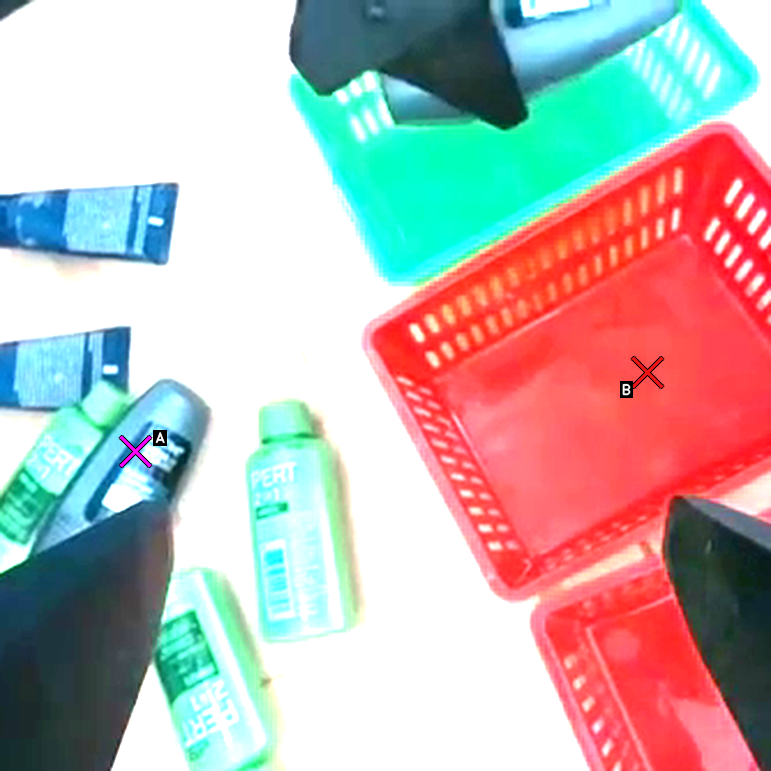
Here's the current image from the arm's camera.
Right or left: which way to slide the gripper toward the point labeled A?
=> left
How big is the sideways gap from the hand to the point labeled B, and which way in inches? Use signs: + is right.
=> 4.1
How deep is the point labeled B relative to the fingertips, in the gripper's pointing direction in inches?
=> 7.6
